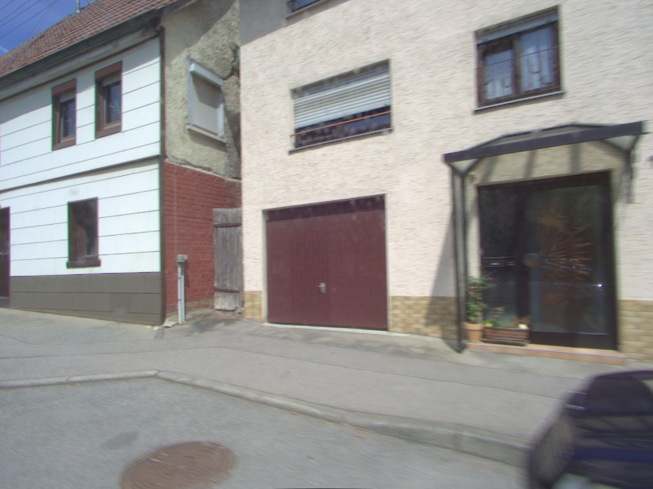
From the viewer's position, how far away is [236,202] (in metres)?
8.82

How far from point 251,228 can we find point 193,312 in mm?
1893

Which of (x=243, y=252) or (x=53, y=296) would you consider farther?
(x=53, y=296)

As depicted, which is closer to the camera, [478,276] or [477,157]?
[477,157]

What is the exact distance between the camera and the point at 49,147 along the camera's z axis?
8806mm

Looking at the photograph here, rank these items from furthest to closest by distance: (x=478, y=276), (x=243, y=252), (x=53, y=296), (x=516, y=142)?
(x=53, y=296), (x=243, y=252), (x=478, y=276), (x=516, y=142)

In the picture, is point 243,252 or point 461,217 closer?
point 461,217

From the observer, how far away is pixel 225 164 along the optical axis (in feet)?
28.3

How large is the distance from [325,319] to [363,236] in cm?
150

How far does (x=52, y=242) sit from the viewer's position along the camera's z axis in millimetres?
8564

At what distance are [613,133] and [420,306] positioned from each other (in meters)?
3.05

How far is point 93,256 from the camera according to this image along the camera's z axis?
8.13 metres

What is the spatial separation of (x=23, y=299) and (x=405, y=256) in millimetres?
8635

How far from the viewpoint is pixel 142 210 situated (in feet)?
23.8

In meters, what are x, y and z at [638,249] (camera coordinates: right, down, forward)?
(3.57, 0.06, 4.65)

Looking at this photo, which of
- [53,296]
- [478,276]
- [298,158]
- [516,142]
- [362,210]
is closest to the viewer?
[516,142]

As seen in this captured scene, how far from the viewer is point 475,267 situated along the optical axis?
5.54 metres

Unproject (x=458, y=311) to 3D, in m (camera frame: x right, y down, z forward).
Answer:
(1.68, 0.83, 5.15)

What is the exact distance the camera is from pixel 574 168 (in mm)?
4979

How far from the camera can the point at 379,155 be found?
20.7 feet

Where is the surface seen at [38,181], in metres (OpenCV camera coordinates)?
(-6.51, -1.37, 8.98)

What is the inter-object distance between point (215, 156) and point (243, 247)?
206cm

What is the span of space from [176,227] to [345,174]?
10.6 feet
